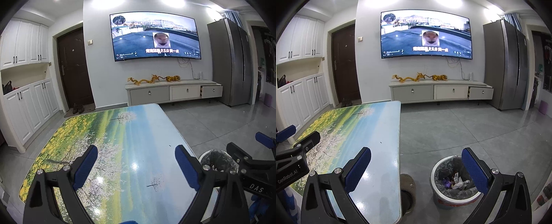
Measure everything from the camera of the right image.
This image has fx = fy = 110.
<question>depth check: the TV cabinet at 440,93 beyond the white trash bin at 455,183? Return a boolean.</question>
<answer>True</answer>
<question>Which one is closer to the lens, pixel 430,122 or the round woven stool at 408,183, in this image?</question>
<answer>The round woven stool at 408,183</answer>
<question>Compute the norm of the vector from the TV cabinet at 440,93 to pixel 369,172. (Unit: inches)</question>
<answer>59.2 in</answer>
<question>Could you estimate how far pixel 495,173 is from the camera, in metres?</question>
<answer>0.057 m</answer>
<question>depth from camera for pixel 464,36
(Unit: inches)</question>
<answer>51.6 in</answer>
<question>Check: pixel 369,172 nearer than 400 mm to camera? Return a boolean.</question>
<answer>True</answer>
